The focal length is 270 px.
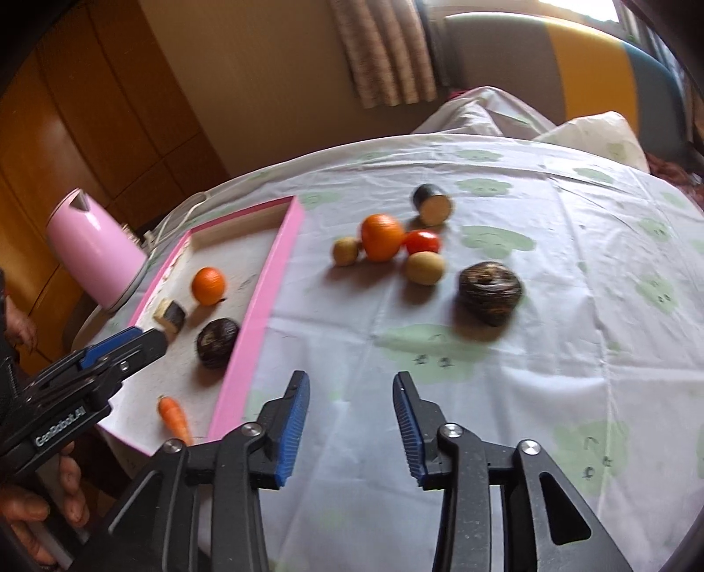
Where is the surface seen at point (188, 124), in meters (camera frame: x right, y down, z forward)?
(-0.993, -1.129, 1.163)

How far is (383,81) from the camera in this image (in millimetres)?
728

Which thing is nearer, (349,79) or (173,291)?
(173,291)

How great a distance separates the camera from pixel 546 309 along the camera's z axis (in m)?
0.155

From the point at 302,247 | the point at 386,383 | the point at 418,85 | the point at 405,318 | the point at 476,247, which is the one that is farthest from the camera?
the point at 418,85

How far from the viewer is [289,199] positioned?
303 mm

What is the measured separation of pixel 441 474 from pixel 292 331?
16.5 cm

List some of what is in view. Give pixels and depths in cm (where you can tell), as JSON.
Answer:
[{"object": "dark round fruit", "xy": [489, 292], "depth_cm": 15.3}, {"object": "pink-rimmed tray", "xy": [264, 307], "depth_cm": 21.4}, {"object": "white cloth", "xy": [572, 351], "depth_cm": 13.0}, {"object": "carrot", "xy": [173, 413], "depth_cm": 16.4}, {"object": "pink kettle", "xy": [94, 255]}, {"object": "tomato", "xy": [422, 241], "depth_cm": 20.5}]

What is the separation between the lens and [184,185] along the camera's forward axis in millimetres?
1253

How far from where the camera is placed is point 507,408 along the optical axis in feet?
0.415

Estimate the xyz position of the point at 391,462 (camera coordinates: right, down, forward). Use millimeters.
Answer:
(23, 84, 129)

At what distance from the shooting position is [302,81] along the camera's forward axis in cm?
95.1

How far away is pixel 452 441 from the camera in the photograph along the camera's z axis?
71 millimetres

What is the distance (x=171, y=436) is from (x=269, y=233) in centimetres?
24.8

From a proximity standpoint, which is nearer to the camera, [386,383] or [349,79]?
[386,383]

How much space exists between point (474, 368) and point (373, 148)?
1.253 ft

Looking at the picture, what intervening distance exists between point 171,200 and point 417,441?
5.381 feet

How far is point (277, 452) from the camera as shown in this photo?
7.0 cm
